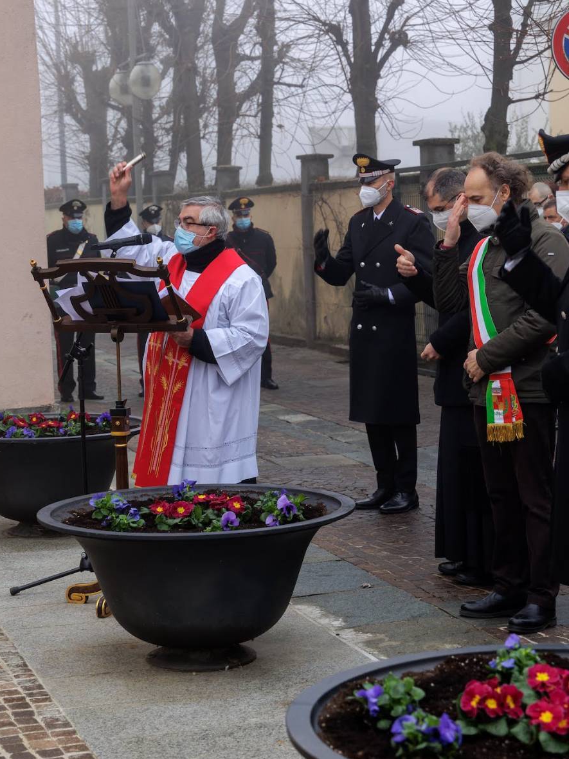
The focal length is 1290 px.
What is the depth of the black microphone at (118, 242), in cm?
582.4
